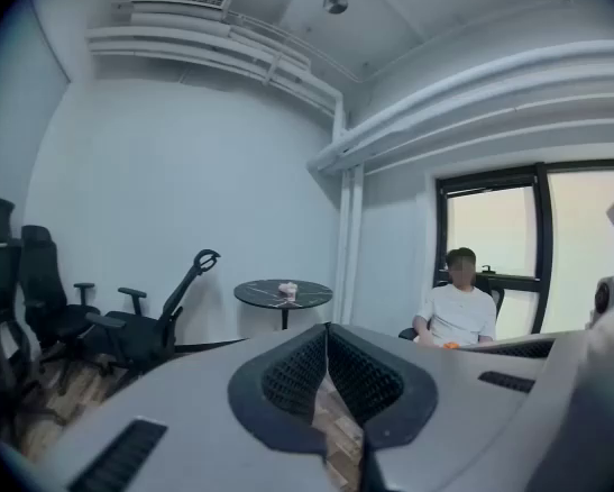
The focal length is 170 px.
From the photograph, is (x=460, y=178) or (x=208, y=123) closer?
(x=460, y=178)

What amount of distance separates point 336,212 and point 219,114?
178.8 cm

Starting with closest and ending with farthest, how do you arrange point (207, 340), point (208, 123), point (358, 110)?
point (208, 123)
point (207, 340)
point (358, 110)

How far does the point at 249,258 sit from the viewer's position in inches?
66.95

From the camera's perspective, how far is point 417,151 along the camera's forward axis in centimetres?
131.2

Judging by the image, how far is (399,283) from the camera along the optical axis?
57.24 inches

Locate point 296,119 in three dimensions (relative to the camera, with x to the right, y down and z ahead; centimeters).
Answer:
(-15.7, -156.6, 182.3)

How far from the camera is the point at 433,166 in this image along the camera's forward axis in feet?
3.898

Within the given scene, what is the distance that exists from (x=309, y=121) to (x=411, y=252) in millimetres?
1991

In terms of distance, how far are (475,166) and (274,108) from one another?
2.171m

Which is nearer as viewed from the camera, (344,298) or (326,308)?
(344,298)

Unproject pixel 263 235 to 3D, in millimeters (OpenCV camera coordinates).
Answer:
(-458, -111, 1758)

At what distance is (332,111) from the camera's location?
173.0 cm

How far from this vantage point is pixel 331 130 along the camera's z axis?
82.64 inches

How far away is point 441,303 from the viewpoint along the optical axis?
3.097 ft

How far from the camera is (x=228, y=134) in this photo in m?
1.472

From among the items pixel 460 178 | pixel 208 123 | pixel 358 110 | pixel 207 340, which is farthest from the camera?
pixel 358 110

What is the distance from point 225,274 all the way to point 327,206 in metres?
1.434

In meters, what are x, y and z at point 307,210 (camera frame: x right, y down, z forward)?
(-0.004, -0.422, 1.997)

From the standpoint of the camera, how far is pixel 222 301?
5.218 feet

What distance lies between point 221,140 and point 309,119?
115.3cm

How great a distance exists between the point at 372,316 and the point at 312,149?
210.7 cm

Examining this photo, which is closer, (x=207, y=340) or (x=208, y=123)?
(x=208, y=123)
